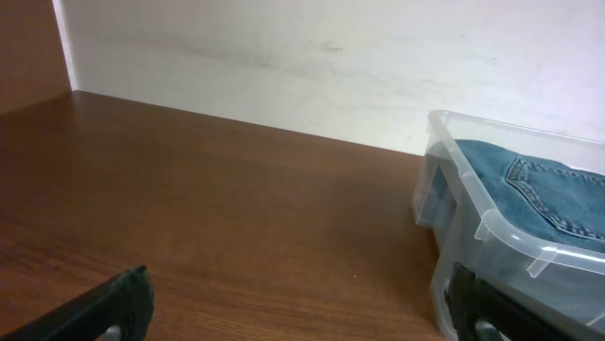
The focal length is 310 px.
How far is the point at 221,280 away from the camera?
0.978ft

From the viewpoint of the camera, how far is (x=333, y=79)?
1.913 ft

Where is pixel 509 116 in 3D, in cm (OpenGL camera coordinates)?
(38.8, 10.2, -57.1)

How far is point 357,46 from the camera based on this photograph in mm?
551

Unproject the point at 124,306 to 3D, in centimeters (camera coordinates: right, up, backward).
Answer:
(-4.7, -3.6, -8.0)

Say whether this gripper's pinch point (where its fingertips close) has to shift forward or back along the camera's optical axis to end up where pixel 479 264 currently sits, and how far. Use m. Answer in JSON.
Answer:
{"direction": "forward", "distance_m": 0.136}

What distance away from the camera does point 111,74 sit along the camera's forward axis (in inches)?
25.17

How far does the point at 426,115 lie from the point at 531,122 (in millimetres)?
193

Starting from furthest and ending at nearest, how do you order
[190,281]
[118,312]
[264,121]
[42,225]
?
[264,121] → [42,225] → [190,281] → [118,312]

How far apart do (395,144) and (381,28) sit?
221mm

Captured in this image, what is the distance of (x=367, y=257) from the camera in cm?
35.6

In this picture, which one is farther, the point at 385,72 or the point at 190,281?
the point at 385,72

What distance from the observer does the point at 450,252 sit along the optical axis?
0.296 m

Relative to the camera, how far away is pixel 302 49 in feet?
1.857

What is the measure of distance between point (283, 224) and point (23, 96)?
55.4cm

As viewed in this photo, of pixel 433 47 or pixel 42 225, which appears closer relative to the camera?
pixel 42 225

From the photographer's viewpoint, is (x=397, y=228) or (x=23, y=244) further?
(x=397, y=228)

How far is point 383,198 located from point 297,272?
207 mm

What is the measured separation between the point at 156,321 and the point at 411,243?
0.293m

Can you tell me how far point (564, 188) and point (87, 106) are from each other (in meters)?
0.773

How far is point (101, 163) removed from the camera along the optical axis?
0.441 m

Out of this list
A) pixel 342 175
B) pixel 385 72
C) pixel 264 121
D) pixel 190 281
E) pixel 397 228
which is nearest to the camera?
pixel 190 281

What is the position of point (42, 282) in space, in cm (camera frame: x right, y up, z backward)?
(-23.2, -9.9, -26.9)

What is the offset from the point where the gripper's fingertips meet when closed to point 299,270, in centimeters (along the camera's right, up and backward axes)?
(-0.4, -7.1, -22.9)

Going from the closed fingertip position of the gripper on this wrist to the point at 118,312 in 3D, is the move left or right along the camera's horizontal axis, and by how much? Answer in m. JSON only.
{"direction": "left", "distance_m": 0.047}

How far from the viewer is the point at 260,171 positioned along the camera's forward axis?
484 millimetres

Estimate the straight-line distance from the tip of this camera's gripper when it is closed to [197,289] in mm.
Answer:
228
